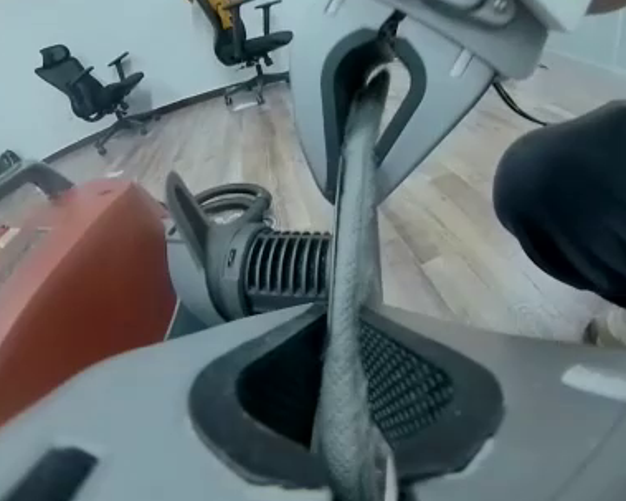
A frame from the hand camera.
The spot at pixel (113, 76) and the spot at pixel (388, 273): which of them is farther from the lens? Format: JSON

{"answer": "spot at pixel (113, 76)"}

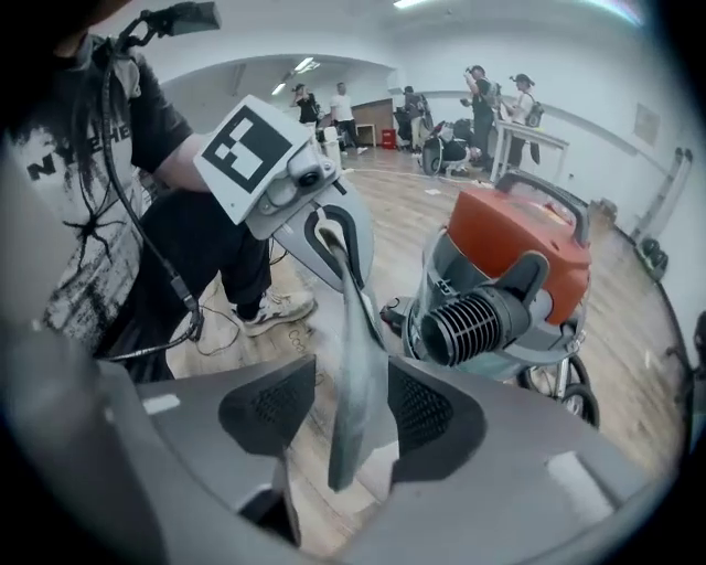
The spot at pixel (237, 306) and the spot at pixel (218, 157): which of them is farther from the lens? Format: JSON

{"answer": "spot at pixel (237, 306)"}

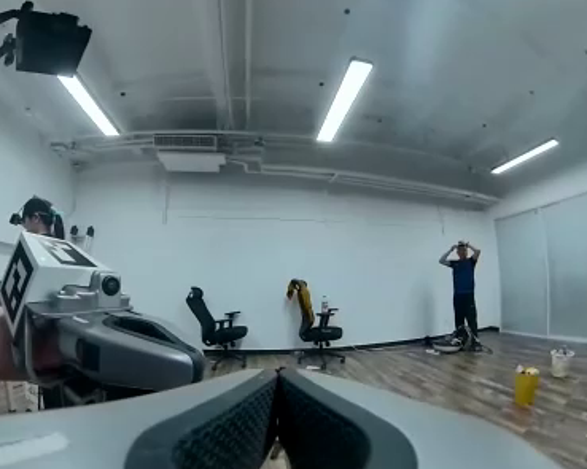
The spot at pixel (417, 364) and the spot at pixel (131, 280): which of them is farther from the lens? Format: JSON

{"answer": "spot at pixel (131, 280)"}

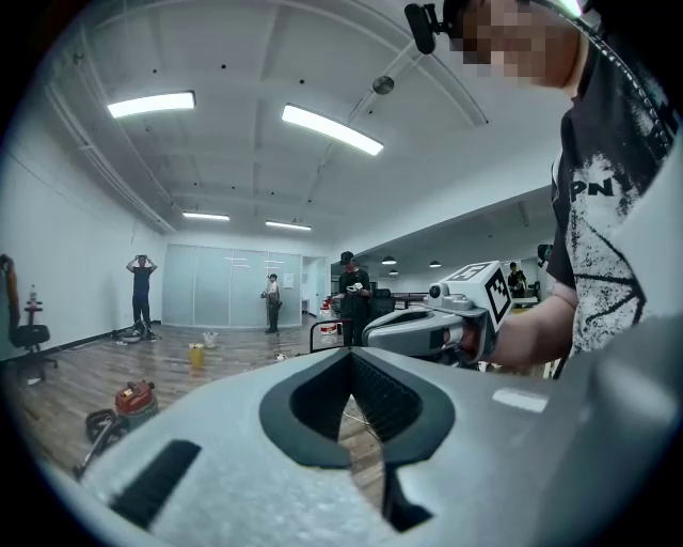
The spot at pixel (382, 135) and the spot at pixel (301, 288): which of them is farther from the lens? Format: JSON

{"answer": "spot at pixel (301, 288)"}

